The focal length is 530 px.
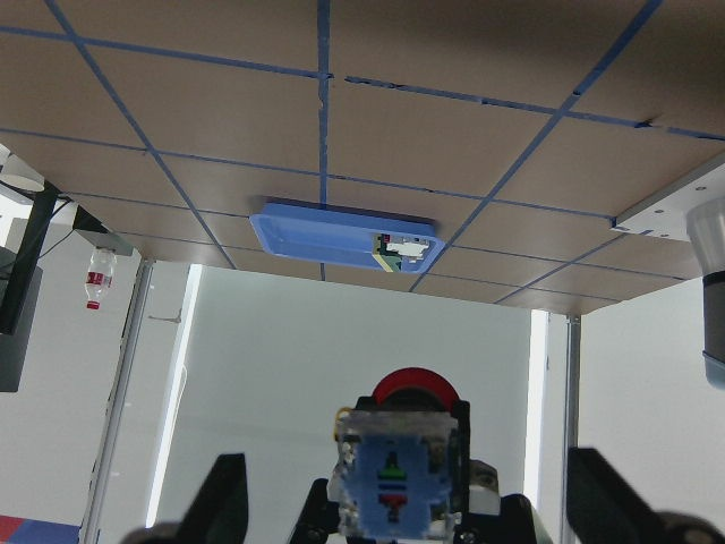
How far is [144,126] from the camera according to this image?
66.4 cm

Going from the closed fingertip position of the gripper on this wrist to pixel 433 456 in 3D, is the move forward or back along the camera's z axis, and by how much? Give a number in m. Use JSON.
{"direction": "forward", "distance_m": 0.046}

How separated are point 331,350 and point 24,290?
149.5 centimetres

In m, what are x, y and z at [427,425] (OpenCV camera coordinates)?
(0.025, 0.061, 0.209)

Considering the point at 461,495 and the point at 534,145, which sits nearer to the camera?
the point at 461,495

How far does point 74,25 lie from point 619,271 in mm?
969

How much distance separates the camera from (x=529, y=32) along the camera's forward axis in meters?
0.423

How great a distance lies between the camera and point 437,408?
0.941ft

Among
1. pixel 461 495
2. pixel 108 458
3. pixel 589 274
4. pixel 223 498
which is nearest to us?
pixel 223 498

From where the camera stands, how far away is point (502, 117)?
1.797 ft

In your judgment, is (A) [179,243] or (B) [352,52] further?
(A) [179,243]

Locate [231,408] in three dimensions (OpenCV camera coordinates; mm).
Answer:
(-612, 627, 2420)

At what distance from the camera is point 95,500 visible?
1296 millimetres

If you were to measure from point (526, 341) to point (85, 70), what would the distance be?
7.388 feet

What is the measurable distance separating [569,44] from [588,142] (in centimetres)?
17.0

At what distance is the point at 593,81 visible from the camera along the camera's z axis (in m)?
0.473

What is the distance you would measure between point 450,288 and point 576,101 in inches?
34.16

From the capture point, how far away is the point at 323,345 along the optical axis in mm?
2461

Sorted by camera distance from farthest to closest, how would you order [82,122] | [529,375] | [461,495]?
[529,375]
[82,122]
[461,495]

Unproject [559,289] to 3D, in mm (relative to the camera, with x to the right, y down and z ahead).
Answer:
(453, 41, 1229)

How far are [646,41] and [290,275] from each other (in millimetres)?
1108

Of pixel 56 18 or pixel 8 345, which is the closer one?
pixel 56 18

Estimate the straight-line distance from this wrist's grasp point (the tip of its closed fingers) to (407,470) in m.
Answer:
0.053

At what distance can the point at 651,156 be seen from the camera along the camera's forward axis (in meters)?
0.591

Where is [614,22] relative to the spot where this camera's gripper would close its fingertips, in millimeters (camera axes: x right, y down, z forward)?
(179, -248, 240)

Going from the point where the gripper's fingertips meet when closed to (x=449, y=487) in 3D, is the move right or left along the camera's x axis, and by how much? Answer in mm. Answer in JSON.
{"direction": "right", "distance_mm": 22}

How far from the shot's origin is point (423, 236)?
87.4cm
